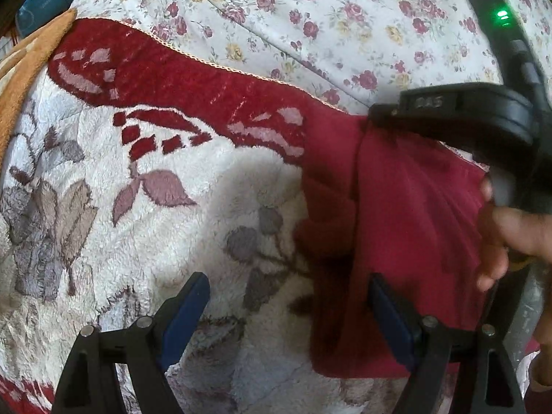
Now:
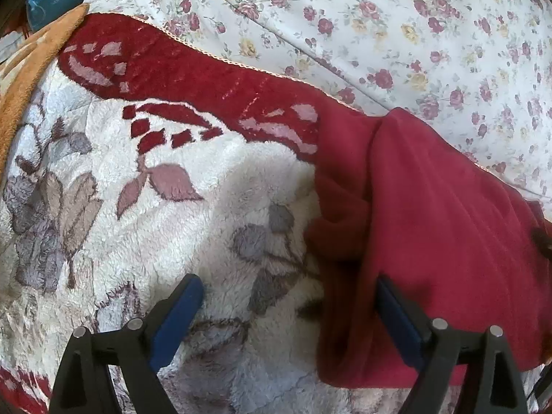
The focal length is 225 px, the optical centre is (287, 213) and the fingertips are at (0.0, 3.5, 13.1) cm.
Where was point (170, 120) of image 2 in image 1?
[160, 126]
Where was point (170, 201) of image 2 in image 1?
[163, 207]
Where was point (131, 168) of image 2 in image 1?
[124, 175]
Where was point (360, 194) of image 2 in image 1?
[347, 195]
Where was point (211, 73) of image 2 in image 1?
[199, 77]
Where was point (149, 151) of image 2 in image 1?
[140, 157]
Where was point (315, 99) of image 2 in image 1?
[301, 101]
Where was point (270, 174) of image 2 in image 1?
[259, 178]
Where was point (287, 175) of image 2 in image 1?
[275, 178]
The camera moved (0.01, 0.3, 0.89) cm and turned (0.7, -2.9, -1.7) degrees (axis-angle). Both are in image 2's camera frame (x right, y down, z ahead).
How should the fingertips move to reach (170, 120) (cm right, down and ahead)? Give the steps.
Match in image 1: (160, 126)
Lens distortion: too large to triangulate
Depth ≈ 19.4 cm
Right of the camera ≈ -12.0 cm
Down from the camera ≈ -9.5 cm
From the fingertips = (right, down, depth) − fingertips = (-12.0, -9.5, 19.4) − (0.0, 3.5, 13.1) = (-12.0, -13.0, 6.3) cm
Would the fingertips close on that exact spot? no
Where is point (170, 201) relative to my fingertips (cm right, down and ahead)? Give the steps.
Match in image 1: (163, 207)
Lens distortion: too large to triangulate
Depth ≈ 15.0 cm
Right of the camera ≈ -8.6 cm
Down from the camera ≈ -0.9 cm
From the fingertips = (right, down, depth) − fingertips = (-8.6, -0.9, 15.0) − (0.0, 3.5, 13.1) = (-8.6, -4.4, 1.9) cm
Would the fingertips close on that exact spot? no
